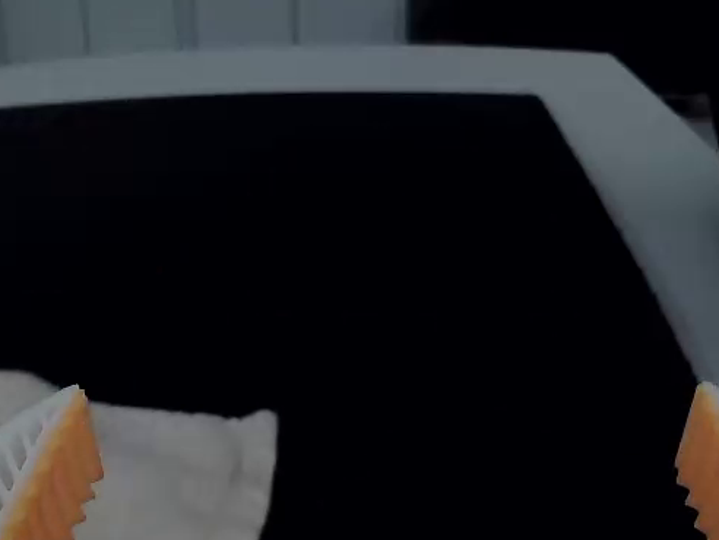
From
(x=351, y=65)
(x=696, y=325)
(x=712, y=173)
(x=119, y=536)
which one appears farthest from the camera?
(x=351, y=65)

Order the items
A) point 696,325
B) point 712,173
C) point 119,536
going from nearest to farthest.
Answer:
point 119,536
point 696,325
point 712,173

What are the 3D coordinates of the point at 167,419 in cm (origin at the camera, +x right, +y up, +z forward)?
(-9.7, -7.5, 39.4)

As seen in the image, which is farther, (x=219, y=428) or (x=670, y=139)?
(x=670, y=139)

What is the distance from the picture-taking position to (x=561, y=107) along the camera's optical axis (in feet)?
2.823

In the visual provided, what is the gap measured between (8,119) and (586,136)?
0.627m

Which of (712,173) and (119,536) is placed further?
(712,173)

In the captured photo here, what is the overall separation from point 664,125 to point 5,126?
2.389ft

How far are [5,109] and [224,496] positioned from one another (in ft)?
2.236

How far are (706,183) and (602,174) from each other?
10.6 centimetres

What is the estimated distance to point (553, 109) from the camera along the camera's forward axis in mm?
854

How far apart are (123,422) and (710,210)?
1.671ft

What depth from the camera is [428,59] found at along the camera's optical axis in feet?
3.317

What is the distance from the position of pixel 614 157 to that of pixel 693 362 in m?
0.330

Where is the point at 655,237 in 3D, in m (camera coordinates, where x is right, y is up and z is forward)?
(0.230, 0.026, 0.594)

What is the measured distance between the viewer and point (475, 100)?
2.753ft

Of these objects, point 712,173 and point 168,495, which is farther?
point 712,173

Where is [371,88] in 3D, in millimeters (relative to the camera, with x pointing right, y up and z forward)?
(13, 204, 892)

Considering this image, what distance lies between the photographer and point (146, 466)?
357mm

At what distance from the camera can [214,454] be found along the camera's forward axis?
0.369 metres

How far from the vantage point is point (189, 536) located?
32.4 centimetres

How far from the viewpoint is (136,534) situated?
32.3 cm

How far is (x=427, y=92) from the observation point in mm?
855
